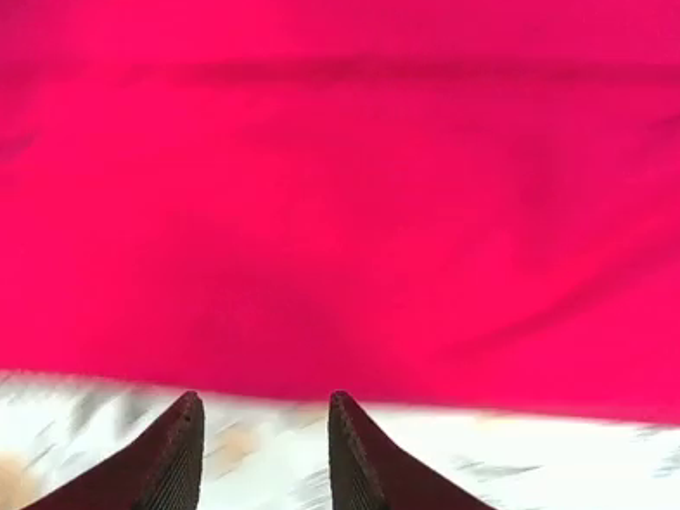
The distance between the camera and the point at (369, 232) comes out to 0.24 m.
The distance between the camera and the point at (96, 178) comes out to 0.24 m.
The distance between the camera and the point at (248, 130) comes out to 0.24 m.
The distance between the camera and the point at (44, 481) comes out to 0.24 m.
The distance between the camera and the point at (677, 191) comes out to 0.24 m.
